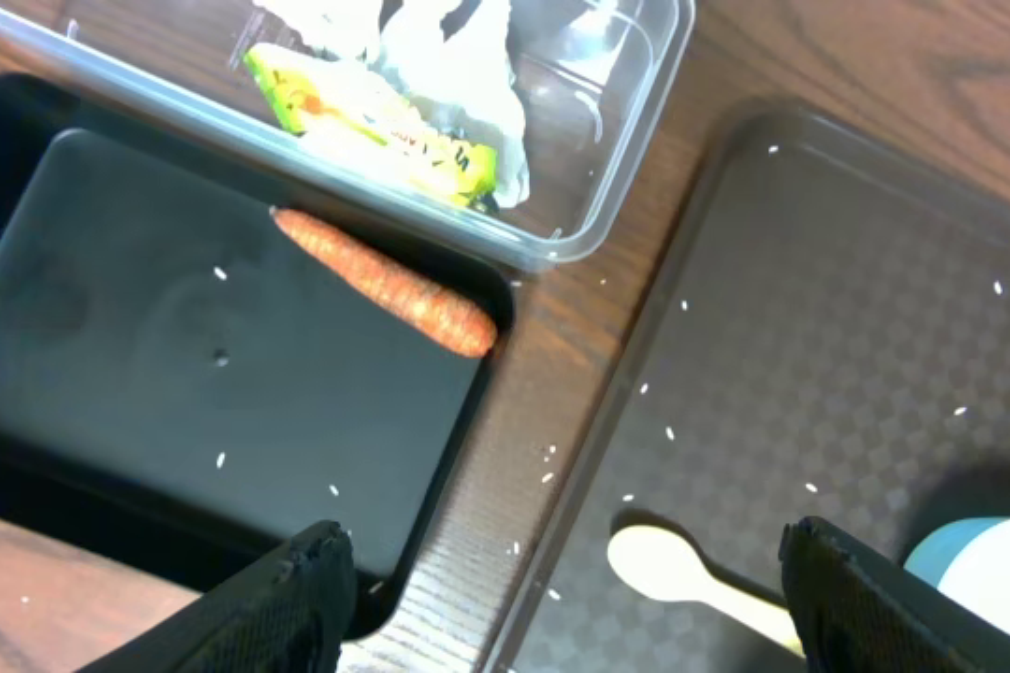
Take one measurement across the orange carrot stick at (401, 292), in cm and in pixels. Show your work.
Real size ~ 13.0 cm
Opposite edges: (275, 219), (492, 344)
Size in pixels = sqrt((492 - 275)**2 + (344 - 219)**2) = 250 px
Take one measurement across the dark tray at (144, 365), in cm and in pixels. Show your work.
Real size ~ 20.0 cm
Opposite edges: (104, 554), (253, 167)
Size in pixels = sqrt((253 - 104)**2 + (554 - 167)**2) = 415 px
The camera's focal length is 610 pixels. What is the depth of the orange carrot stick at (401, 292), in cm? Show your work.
Depth = focal length * real size / size in pixels = 610 * 13.0 / 250 = 31.7 cm
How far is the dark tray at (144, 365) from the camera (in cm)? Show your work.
Depth = focal length * real size / size in pixels = 610 * 20.0 / 415 = 29.4 cm
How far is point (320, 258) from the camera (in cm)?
31.0
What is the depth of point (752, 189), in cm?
34.6
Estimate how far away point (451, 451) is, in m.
0.317
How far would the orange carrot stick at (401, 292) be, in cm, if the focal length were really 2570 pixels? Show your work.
Depth = focal length * real size / size in pixels = 2570 * 13.0 / 250 = 133.6 cm
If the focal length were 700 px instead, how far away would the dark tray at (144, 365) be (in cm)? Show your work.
Depth = focal length * real size / size in pixels = 700 * 20.0 / 415 = 33.7 cm
